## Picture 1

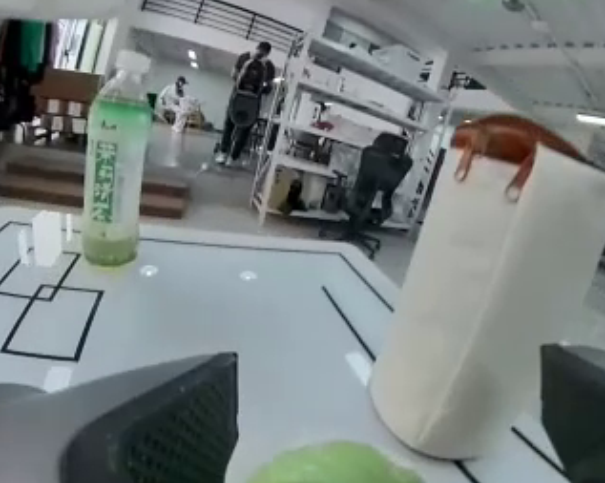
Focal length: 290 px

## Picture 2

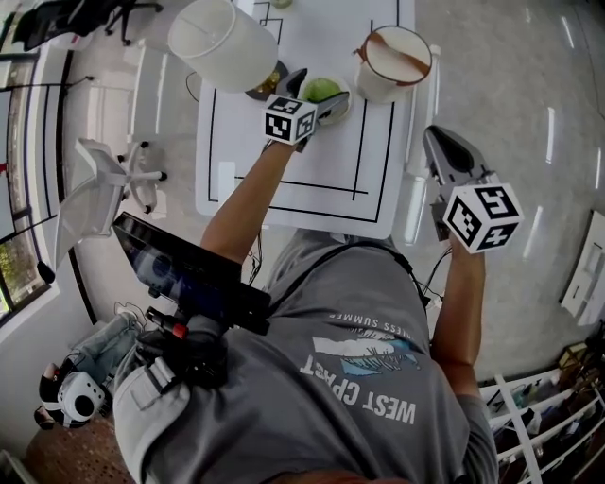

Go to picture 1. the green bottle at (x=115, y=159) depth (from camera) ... 26.1 cm
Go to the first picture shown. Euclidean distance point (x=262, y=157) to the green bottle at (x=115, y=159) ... 296.5 cm
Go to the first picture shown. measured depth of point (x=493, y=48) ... 275.1 cm
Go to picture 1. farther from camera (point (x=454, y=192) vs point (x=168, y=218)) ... Point (x=168, y=218)
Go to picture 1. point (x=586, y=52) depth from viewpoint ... 167.2 cm
